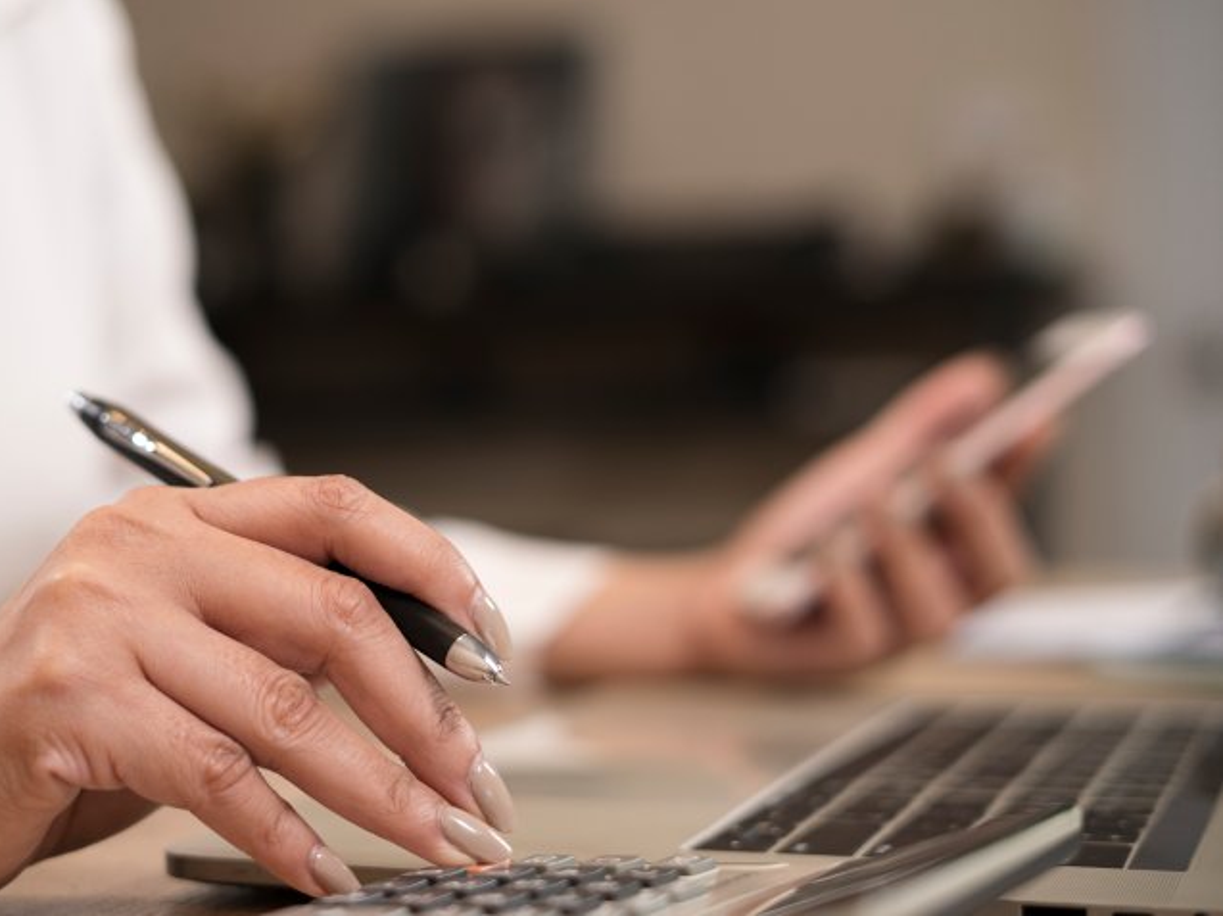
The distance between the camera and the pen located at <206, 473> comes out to 25 inches.
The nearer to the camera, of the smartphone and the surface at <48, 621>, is the surface at <48, 621>.
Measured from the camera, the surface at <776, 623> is 35 inches away.
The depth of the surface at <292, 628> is 23 inches.
